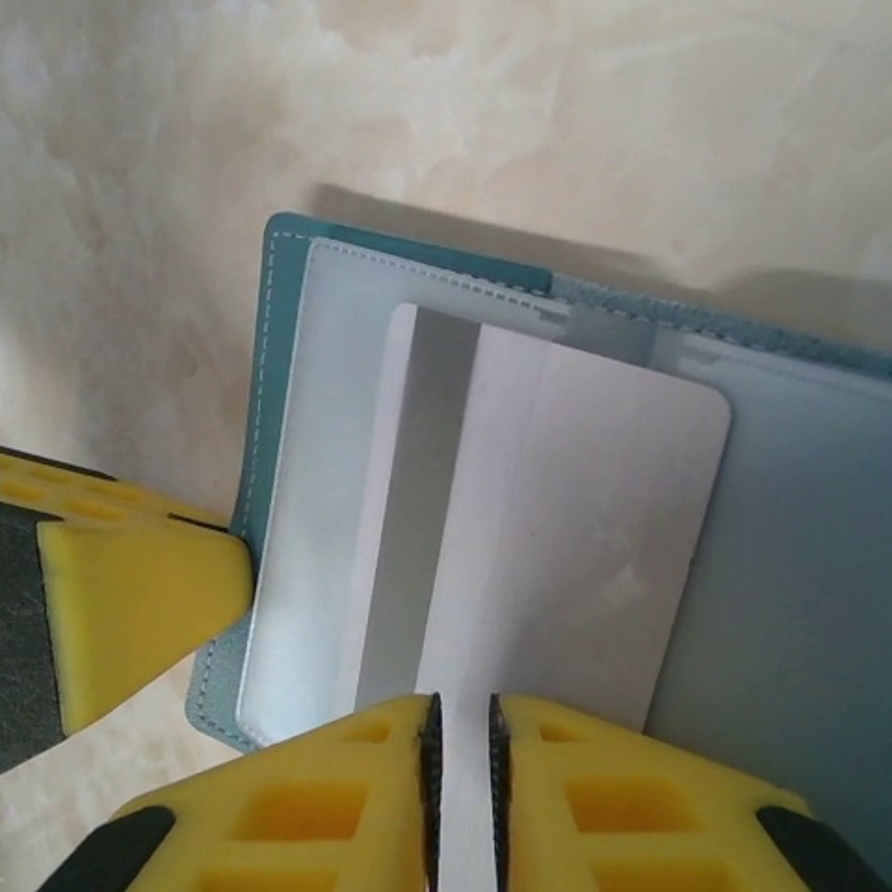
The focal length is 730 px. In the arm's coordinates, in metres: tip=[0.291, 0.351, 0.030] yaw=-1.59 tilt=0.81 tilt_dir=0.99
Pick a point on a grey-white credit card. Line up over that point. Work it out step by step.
Grey-white credit card: pixel (565, 521)
Spot straight below the gripper: (504, 712)
Gap right in the picture ≈ 0.009 m
Gap up in the picture ≈ 0.026 m
Picture right, in the arm's axes = (cos(yaw), sin(yaw)) = (cos(-1.59), sin(-1.59)) = (-0.019, -1.000)
Picture up, in the arm's axes = (-sin(yaw), cos(yaw)) = (1.000, -0.019)
Move = gap right × picture right + gap up × picture up = 0.009 × (-0.019, -1.000) + 0.026 × (1.000, -0.019) = (0.026, -0.009) m
Goal = tip + move = (0.291, 0.351) + (0.026, -0.009) = (0.317, 0.342) m
Length of the move = √(0.026² + (-0.009)²) = 0.028 m
Lined up before moving (within 0.02 m)? 0.028 ≥ 0.02, so no
